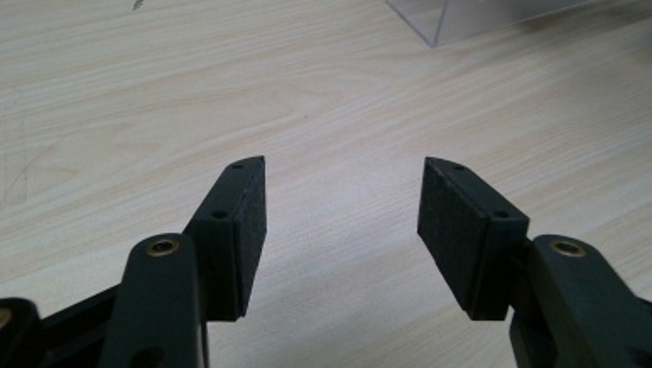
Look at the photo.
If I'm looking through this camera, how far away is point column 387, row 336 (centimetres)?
About 14 cm from the camera.

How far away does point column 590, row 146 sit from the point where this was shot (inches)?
It's 8 in away.

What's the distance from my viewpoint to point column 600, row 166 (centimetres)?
Maybe 19 cm.

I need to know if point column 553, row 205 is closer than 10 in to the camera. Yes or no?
Yes.

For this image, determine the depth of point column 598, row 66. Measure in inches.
Roughly 9 in from the viewpoint.

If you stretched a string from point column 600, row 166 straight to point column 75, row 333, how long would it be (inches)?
About 9 in, straight-line.

